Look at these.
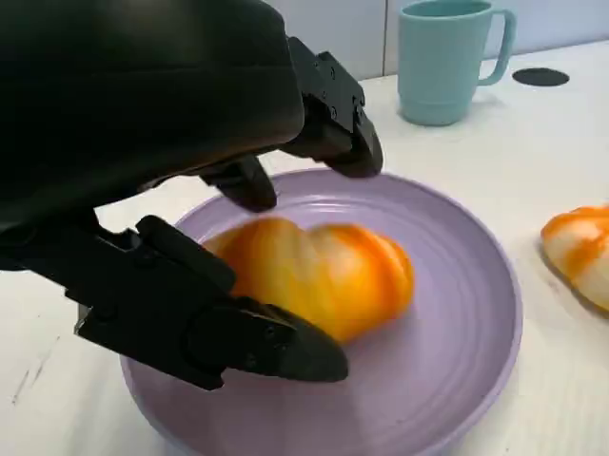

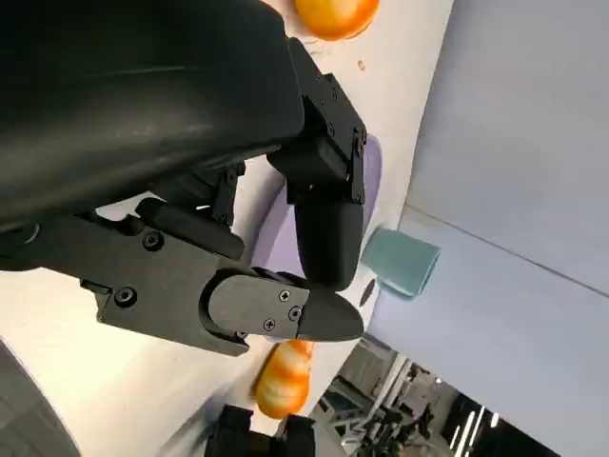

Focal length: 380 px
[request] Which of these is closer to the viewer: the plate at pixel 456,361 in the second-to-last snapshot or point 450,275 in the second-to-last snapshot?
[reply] the plate at pixel 456,361 in the second-to-last snapshot
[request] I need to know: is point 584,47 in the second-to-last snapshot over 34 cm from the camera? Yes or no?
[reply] Yes
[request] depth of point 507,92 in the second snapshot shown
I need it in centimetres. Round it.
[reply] 47 cm, roughly.
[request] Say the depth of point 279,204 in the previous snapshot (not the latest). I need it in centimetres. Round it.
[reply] It's about 27 cm away.
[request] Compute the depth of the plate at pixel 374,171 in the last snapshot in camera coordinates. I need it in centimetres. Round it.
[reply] About 38 cm from the camera.
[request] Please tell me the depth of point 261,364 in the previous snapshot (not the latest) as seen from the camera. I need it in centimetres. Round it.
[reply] The depth is 10 cm.
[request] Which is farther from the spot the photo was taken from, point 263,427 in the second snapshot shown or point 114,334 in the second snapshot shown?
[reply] Farther: point 263,427 in the second snapshot shown
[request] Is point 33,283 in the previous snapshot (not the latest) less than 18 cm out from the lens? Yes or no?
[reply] No
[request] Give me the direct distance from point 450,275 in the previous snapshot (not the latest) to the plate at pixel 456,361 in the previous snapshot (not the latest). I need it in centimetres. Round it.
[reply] They're about 5 cm apart.
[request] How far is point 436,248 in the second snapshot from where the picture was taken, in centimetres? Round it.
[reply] Depth: 53 cm.
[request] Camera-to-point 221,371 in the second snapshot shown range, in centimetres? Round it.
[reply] Approximately 33 cm.
